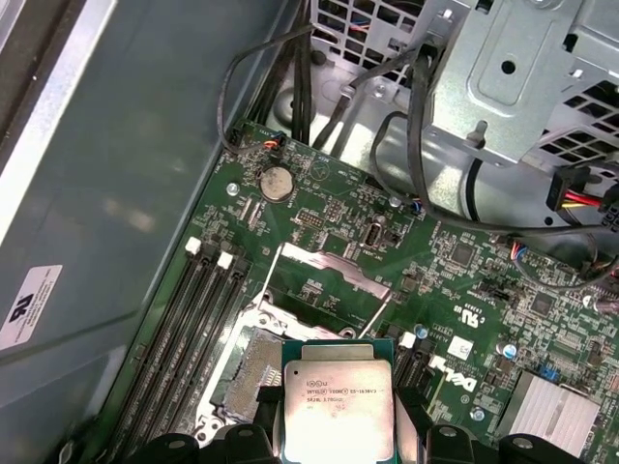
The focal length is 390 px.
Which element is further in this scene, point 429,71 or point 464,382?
point 464,382

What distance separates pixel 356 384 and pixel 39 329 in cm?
12.0

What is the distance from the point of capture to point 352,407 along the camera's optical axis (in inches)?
5.82

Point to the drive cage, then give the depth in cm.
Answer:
(523, 67), 15.7 cm

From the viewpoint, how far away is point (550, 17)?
15.8 centimetres

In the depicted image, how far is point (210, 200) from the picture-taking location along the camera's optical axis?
0.237 meters

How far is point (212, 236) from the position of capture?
236mm

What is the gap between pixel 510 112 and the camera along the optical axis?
157mm

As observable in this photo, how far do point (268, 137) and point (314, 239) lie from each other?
69mm

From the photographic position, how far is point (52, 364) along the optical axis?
16.0cm

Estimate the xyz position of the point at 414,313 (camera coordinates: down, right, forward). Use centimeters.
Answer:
(4.7, 6.5, 23.6)

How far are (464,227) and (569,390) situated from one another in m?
0.116

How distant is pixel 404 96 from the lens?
0.252 metres

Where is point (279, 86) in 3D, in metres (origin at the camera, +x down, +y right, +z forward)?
(-0.101, -0.019, 0.255)

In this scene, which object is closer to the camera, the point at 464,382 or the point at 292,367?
the point at 292,367

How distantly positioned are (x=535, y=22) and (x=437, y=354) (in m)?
0.179

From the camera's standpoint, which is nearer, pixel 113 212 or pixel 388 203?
pixel 113 212

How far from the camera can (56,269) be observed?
0.132m
